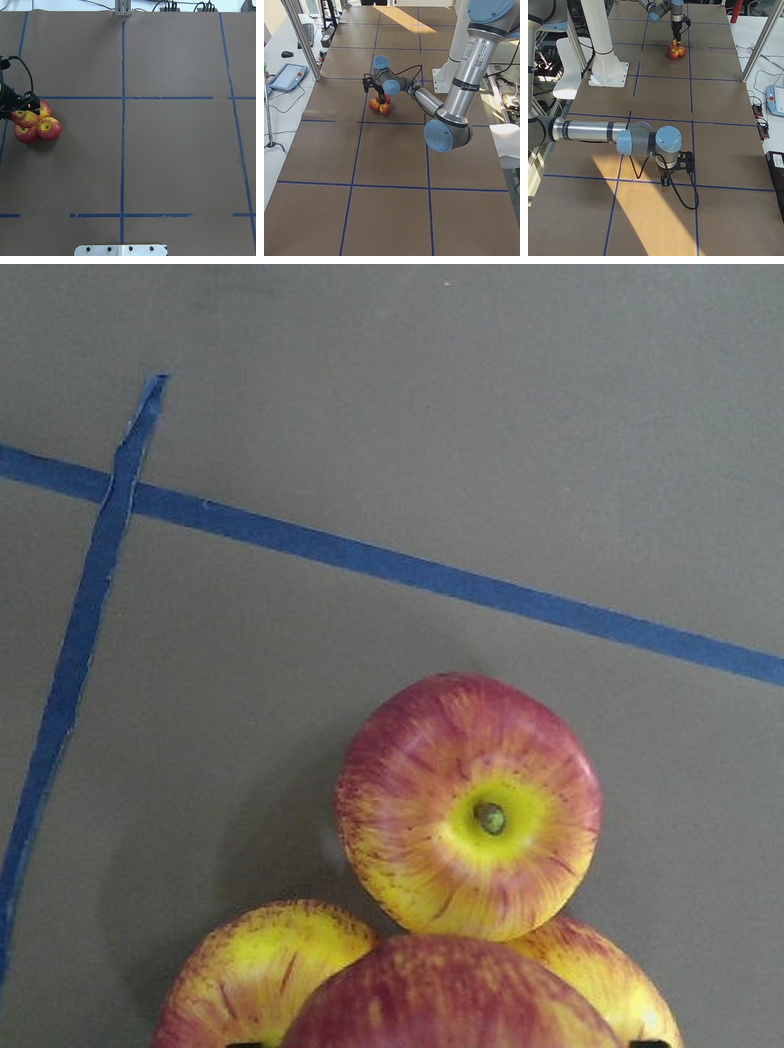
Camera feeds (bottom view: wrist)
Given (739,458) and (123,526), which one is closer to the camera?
(123,526)

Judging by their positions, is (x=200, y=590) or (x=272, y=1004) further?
(x=200, y=590)

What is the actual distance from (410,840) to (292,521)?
0.110 meters

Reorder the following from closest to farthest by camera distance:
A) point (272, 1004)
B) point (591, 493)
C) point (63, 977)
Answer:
point (272, 1004) < point (63, 977) < point (591, 493)

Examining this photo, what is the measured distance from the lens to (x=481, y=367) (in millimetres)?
254

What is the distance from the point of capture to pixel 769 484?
0.887 feet

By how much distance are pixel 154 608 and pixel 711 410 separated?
0.202 m

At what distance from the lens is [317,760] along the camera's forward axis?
9.60 inches

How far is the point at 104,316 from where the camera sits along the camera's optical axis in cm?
23.6

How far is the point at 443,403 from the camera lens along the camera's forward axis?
0.252 m

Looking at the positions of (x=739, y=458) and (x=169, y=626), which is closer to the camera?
(x=169, y=626)

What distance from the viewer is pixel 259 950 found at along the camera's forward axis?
0.197 metres

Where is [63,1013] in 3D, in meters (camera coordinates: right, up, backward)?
(-0.101, -0.109, -0.231)

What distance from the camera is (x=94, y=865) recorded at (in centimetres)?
23.3

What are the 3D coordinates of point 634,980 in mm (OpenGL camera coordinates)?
(68, -91, -213)

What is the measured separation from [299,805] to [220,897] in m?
0.037

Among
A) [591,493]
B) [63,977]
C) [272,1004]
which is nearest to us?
[272,1004]

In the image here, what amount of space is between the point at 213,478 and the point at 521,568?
0.344ft

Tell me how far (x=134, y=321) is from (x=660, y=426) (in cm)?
17.8

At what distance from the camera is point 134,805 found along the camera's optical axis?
235mm

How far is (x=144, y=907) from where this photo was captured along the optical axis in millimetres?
235

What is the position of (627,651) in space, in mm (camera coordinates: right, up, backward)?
(81, 1, -261)
